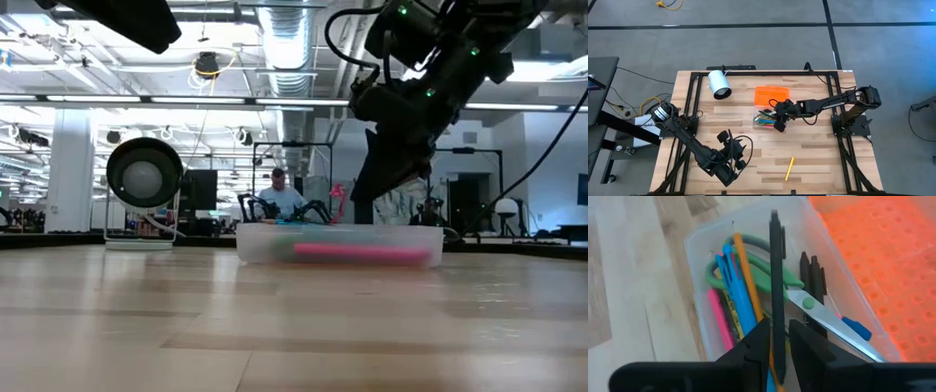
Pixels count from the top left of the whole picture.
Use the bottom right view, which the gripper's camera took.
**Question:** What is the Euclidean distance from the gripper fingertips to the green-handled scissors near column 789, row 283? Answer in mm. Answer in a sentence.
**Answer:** Measured at the fingertips, my distance to the green-handled scissors near column 789, row 283 is 59 millimeters.

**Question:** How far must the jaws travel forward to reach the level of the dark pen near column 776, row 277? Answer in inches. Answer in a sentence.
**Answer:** Moving straight along its axis, the tool tip reaches the level of the dark pen near column 776, row 277 after 0.7 inches.

